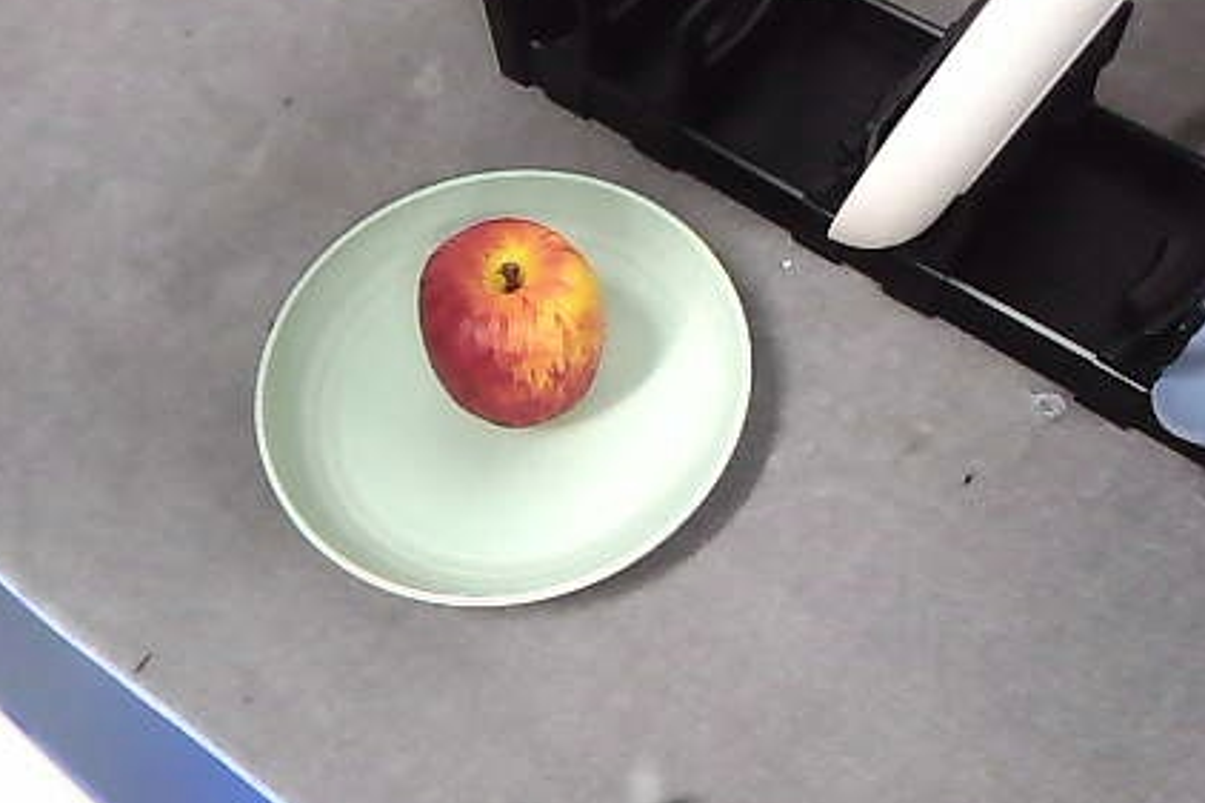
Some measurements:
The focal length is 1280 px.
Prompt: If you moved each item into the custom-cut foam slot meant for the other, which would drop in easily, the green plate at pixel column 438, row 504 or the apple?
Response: the apple

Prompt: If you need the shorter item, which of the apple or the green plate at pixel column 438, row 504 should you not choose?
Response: the green plate

